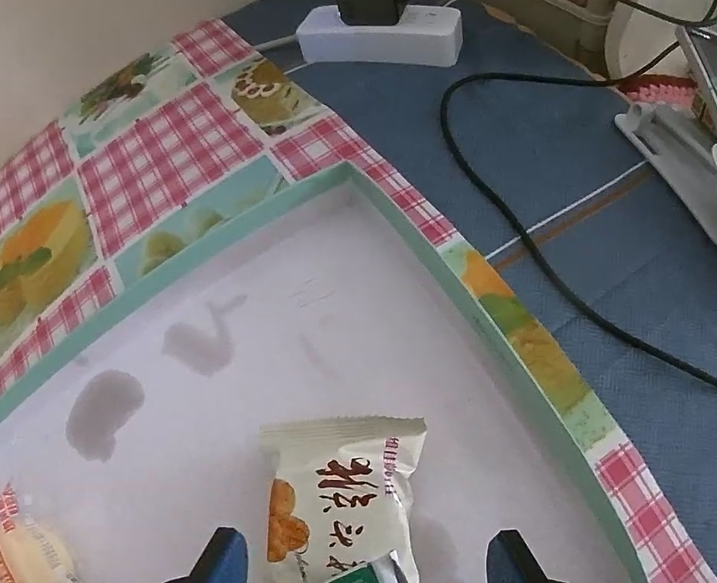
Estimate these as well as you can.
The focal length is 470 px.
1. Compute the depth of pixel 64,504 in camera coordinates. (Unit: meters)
The camera is 0.19 meters from pixel 64,504.
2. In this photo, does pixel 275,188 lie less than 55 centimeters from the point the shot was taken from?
yes
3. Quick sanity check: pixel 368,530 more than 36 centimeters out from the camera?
no
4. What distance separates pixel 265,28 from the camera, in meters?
Roughly 0.37 meters from the viewpoint.
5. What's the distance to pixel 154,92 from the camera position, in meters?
It's roughly 0.34 meters from the lens.
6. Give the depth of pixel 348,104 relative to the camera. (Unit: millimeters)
Roughly 296 millimeters.
